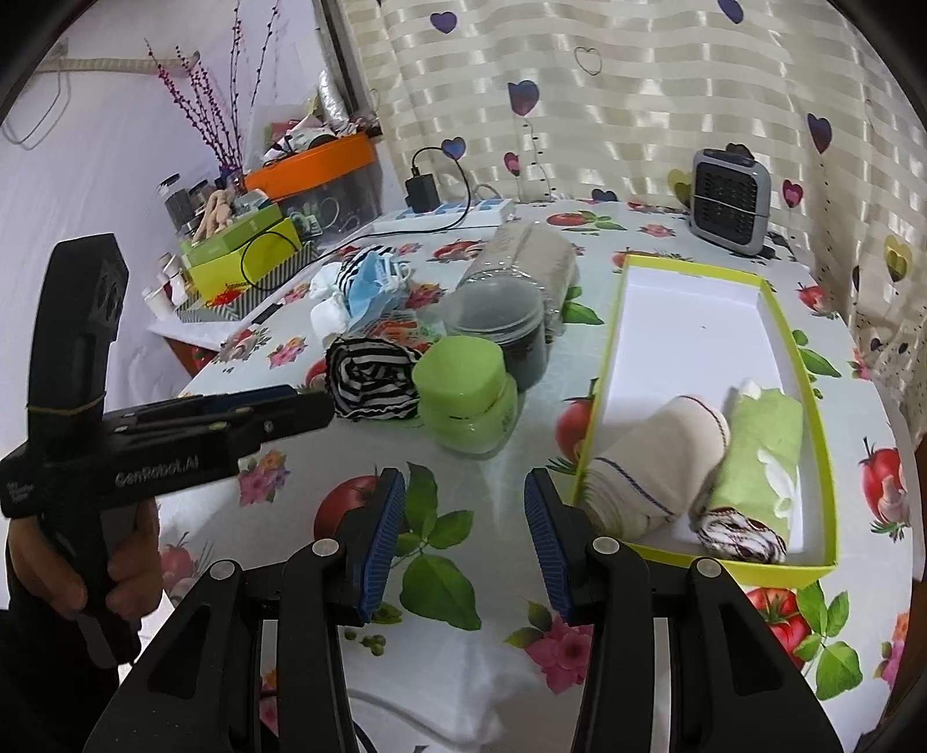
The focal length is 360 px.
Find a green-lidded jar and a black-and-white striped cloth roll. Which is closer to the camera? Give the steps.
Green-lidded jar: at (464, 400), depth ≈ 18.1 cm
Black-and-white striped cloth roll: at (371, 377), depth ≈ 25.4 cm
Compare the depths: 18.1 < 25.4
Closer: green-lidded jar
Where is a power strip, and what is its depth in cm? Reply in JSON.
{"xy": [446, 212], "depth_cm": 55.1}
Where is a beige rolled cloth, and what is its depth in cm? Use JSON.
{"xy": [655, 464], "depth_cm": 13.7}
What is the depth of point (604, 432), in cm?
20.9
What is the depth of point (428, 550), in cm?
18.1
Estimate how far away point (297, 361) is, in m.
0.353
